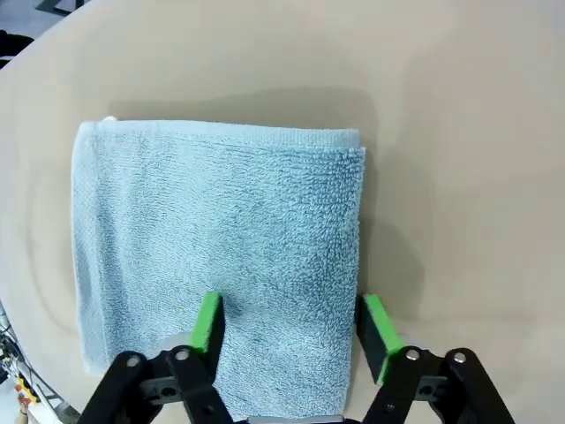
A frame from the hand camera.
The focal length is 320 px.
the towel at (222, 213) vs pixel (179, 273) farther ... Pixel (179, 273)
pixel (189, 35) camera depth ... 14.1 centimetres
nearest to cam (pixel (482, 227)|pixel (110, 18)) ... Pixel (482, 227)
